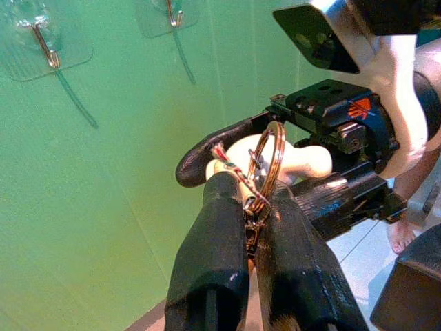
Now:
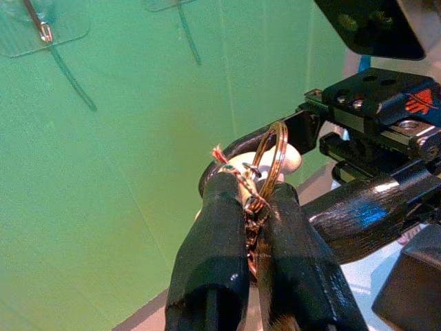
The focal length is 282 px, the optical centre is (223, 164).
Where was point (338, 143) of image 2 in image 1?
moved
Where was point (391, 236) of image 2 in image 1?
moved
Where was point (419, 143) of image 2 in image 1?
moved
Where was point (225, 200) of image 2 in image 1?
on the gripper
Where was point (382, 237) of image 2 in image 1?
moved
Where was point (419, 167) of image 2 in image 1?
moved
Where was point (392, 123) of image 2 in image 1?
moved
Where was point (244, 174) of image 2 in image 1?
moved
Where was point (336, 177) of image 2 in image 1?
moved
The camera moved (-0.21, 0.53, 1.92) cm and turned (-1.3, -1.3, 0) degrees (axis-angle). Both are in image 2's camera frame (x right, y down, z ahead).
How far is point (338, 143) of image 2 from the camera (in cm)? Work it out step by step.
In image 1: it moved, so can't triangulate
Depth by eye ≈ 14.5 cm
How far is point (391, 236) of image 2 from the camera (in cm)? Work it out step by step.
In image 1: it moved, so can't triangulate
Depth by eye ≈ 10.1 cm
